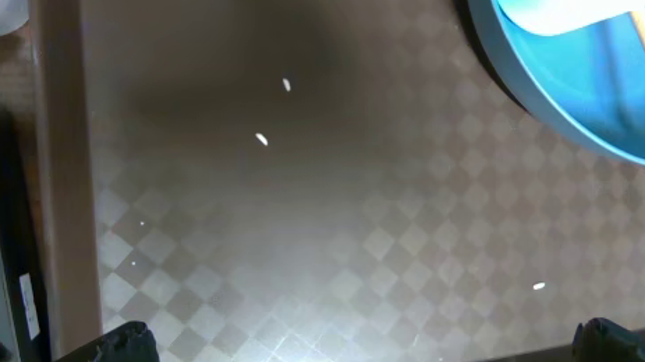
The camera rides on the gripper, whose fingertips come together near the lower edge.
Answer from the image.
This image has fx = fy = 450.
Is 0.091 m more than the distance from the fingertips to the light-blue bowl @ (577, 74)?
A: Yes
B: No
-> B
